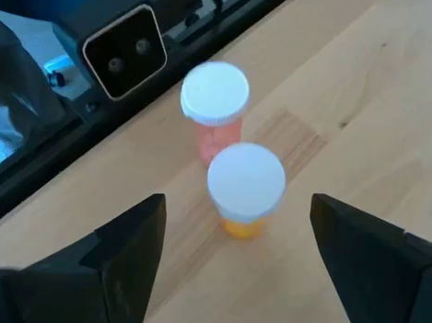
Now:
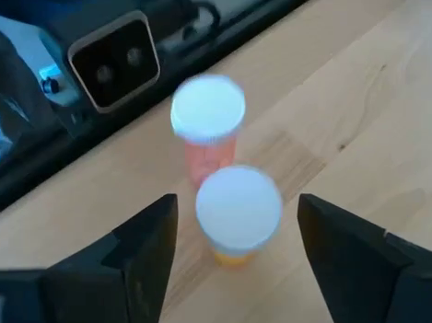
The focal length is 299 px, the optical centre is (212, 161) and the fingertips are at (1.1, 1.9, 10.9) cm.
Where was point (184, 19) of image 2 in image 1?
[188, 8]
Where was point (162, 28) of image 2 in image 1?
[167, 19]
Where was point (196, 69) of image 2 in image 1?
[202, 57]
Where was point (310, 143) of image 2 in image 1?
[313, 121]
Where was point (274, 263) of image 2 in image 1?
[281, 234]
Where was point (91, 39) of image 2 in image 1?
[101, 31]
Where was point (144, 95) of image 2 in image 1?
[153, 84]
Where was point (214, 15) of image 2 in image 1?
[216, 1]
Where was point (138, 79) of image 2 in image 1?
[148, 69]
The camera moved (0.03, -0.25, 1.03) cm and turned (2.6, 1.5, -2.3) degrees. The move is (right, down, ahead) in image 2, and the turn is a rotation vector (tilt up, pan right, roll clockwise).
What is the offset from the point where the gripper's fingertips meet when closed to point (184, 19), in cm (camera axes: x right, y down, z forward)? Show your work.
Same point in image 1: (188, 8)
Lens distortion: small
Corrected for the turn = (188, 8) rotated by (-2.6, -1.5, 2.3) degrees = (186, 23)
Disparity in y = 23 - 19 = 4 px, too small to triangulate
Estimated depth ~ 17.6 cm
Right of the camera = (x - centre x) * depth / focal length = (184 - 212) * 17.6 / 299 = -1.6 cm
Down from the camera = (y - centre y) * depth / focal length = (19 - 161) * 17.6 / 299 = -8.4 cm
Offset = (right, down, depth) - fingertips = (-1.6, -8.4, 17.6) - (1.1, 1.9, 10.9) = (-2.7, -10.3, 6.7) cm
Between the fingers? no
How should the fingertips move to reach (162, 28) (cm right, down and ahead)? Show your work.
Same point in image 1: (167, 19)
Lens distortion: small
Corrected for the turn = (167, 19) rotated by (-2.6, -1.5, 2.3) degrees = (165, 33)
Disparity in y = 33 - 28 = 5 px, too small to triangulate
Estimated depth ~ 16.2 cm
Right of the camera = (x - centre x) * depth / focal length = (162 - 212) * 16.2 / 299 = -2.7 cm
Down from the camera = (y - centre y) * depth / focal length = (28 - 161) * 16.2 / 299 = -7.2 cm
Offset = (right, down, depth) - fingertips = (-2.7, -7.2, 16.2) - (1.1, 1.9, 10.9) = (-3.8, -9.1, 5.3) cm
Between the fingers? no
